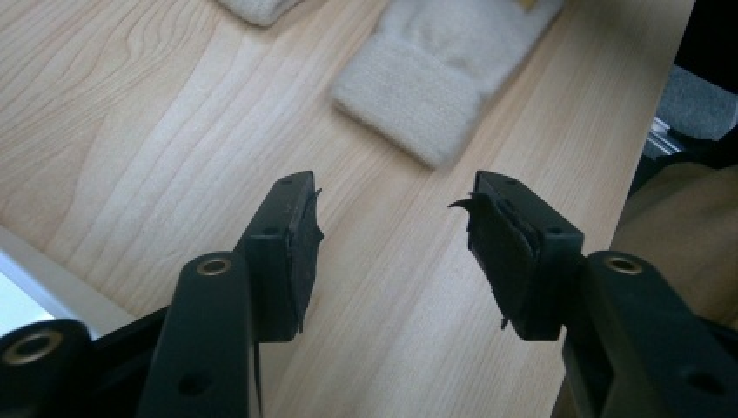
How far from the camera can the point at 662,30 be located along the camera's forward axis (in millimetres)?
290

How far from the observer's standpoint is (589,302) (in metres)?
0.070

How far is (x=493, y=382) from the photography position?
179mm

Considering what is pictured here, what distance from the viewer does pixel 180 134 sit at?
0.187m

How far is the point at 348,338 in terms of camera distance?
0.565 ft

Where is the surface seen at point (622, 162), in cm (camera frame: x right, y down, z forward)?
(16.1, -3.0, 23.9)

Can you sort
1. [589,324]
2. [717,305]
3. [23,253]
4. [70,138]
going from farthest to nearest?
1. [717,305]
2. [70,138]
3. [23,253]
4. [589,324]

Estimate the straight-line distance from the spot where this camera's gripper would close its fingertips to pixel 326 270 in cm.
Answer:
8.0

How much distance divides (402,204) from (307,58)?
0.333ft

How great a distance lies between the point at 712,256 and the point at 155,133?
32.9cm

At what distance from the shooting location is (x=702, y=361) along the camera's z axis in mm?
52

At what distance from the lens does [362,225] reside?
19.1 centimetres

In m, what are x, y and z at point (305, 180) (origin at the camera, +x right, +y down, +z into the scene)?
(-0.018, -0.008, 0.106)

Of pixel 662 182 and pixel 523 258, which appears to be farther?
pixel 662 182

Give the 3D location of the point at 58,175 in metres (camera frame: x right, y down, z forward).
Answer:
(-0.141, -0.016, 0.170)

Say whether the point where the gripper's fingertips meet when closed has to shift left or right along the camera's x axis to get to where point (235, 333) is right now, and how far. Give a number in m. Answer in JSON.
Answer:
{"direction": "left", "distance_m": 0.031}

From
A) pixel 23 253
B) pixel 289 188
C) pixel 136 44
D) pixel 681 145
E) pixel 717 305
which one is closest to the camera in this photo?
pixel 289 188

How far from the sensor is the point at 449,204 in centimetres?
20.4

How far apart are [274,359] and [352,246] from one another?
2.43 inches

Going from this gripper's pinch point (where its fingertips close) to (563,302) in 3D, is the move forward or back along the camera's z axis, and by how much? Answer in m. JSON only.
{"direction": "back", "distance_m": 0.032}

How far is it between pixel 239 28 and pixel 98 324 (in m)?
0.166

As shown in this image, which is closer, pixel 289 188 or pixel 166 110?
pixel 289 188

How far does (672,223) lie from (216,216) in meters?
0.293

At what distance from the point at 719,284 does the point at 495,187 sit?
22.2cm

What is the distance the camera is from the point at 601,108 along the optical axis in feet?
0.821

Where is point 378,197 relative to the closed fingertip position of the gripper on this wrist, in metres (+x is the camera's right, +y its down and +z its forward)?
(-0.005, -0.008, 0.086)
